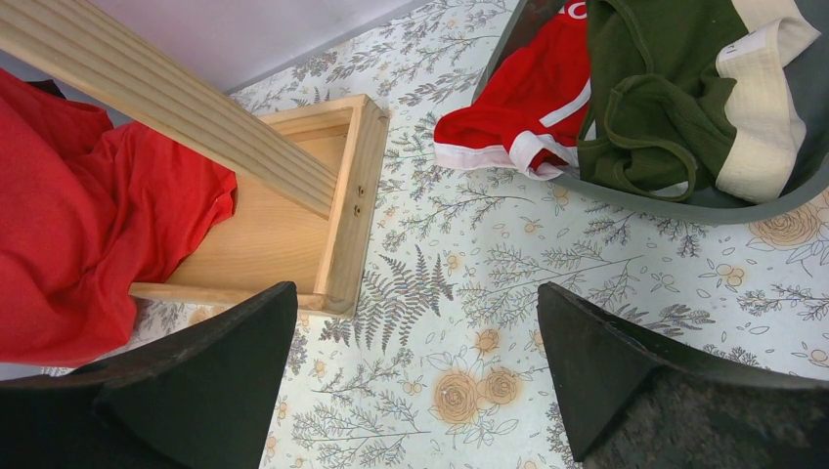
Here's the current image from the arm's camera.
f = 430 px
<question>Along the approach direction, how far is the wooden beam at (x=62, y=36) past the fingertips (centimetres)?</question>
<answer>15.8 centimetres.</answer>
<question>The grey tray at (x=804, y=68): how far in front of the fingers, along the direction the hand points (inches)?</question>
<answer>8.6 inches.</answer>
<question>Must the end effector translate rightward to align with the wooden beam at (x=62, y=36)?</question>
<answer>No.</answer>
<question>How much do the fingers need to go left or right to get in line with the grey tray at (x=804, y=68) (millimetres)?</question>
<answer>288 millimetres to the right.</answer>
